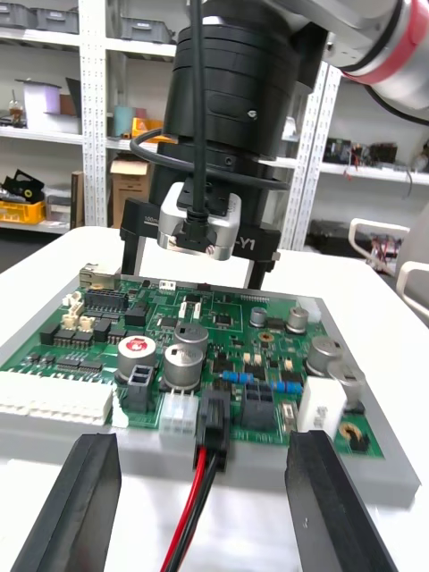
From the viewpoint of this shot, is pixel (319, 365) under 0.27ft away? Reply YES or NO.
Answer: NO
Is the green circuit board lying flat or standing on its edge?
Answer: Lying flat
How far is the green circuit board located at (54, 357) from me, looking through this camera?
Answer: Approximately 0.6ft.
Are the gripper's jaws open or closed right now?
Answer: The gripper is open, with a wide gap between its two jaws.
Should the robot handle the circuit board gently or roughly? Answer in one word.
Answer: Gently
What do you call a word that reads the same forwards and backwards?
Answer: A palindrome
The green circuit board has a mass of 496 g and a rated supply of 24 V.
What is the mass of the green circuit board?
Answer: The green circuit board has a mass of 496 g.
